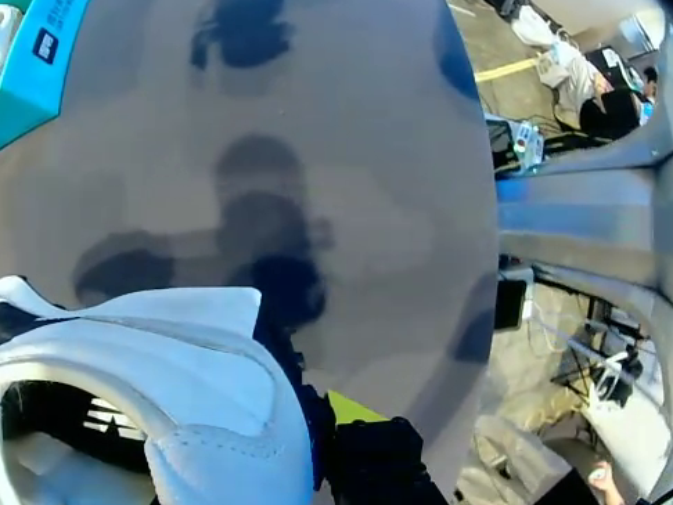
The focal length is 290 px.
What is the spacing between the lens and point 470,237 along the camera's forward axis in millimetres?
397

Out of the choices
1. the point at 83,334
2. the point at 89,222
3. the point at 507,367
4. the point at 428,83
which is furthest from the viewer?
the point at 507,367

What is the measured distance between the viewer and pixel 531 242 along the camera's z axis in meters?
0.641

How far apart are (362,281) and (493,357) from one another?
1.436 metres

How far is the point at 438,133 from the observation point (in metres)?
0.373

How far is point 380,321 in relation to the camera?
1.232 feet

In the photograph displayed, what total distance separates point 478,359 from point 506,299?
2.080 ft

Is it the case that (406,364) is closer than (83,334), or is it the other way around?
(83,334)

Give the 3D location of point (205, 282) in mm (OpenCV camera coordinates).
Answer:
(-155, 35, 322)

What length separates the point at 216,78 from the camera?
0.996 ft

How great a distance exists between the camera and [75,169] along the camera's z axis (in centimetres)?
26.7

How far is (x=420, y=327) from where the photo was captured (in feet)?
1.280

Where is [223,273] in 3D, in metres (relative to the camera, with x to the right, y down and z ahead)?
(-0.133, 0.023, 0.327)

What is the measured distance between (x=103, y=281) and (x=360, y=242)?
340 mm

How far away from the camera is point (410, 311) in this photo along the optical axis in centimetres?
38.4

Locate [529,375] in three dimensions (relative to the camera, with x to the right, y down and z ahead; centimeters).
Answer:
(131.2, 75.7, 150.4)

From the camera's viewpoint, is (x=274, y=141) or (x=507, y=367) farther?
(x=507, y=367)

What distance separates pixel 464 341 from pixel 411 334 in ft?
0.331

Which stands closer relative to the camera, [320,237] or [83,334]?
[83,334]

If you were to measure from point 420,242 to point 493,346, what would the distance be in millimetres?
1356

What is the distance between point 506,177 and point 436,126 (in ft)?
1.864

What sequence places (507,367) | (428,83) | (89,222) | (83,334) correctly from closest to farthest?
(83,334) < (89,222) < (428,83) < (507,367)

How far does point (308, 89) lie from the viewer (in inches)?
13.02
